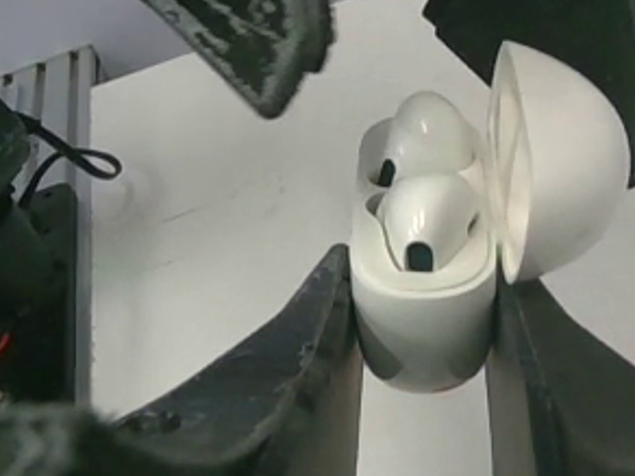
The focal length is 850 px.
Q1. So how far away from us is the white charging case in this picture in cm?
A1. 10.8

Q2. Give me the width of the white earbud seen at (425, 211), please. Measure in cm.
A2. 1.2

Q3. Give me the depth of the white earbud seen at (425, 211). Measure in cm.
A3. 11.5

